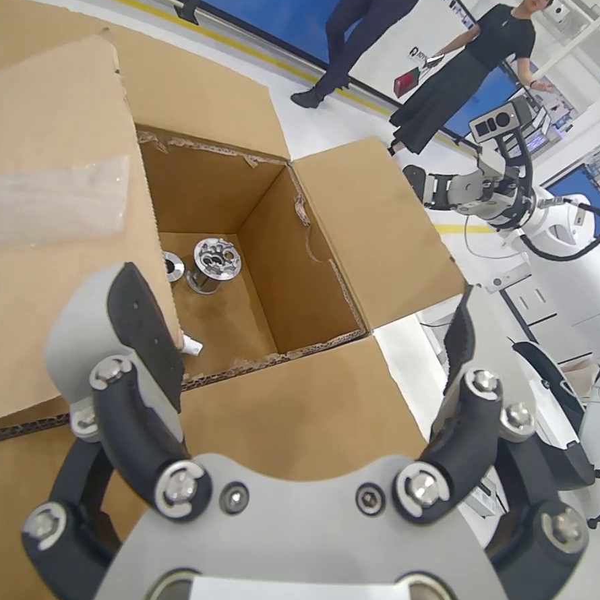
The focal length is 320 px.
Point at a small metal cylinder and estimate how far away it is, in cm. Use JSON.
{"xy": [215, 257], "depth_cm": 38.2}
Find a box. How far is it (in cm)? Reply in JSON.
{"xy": [292, 391], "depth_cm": 23.4}
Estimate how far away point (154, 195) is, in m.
0.349
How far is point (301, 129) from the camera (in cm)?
219.1
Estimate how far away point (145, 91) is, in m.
0.295
